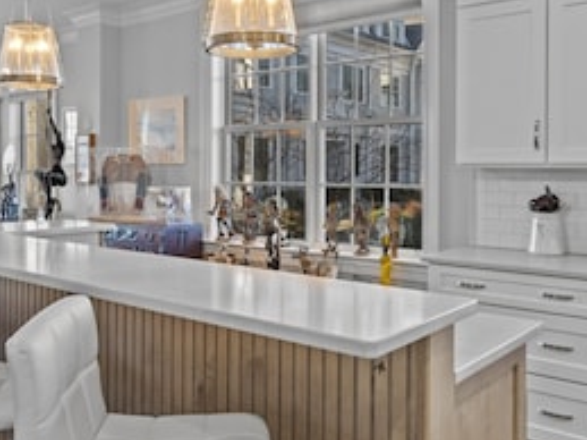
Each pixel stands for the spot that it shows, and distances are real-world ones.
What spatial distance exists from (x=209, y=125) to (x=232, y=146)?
248 mm

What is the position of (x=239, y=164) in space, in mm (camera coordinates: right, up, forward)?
(-451, 452, 5299)

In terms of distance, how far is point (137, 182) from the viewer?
5.70 metres

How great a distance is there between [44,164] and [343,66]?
11.6ft

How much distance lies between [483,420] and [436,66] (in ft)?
9.03

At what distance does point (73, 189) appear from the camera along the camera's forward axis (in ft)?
19.9

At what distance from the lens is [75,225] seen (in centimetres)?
346

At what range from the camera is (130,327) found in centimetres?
208

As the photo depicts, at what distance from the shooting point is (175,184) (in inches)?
219

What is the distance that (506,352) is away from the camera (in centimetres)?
181

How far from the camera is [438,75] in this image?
4093mm

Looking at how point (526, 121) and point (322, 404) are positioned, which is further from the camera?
point (526, 121)

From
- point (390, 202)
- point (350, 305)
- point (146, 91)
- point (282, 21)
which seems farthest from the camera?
point (146, 91)

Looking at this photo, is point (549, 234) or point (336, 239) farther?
point (336, 239)

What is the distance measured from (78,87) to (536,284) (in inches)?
178

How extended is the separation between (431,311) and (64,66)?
569cm

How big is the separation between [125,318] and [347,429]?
84cm

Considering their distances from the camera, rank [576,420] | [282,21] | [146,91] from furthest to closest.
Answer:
[146,91] → [576,420] → [282,21]

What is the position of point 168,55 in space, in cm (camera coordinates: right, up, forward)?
(-108, 141, 558)

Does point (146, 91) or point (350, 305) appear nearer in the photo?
point (350, 305)

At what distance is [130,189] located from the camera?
18.7 ft

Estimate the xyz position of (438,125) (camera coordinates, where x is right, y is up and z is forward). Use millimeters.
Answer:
(851, 576, 4106)

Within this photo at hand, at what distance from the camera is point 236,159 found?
531 centimetres
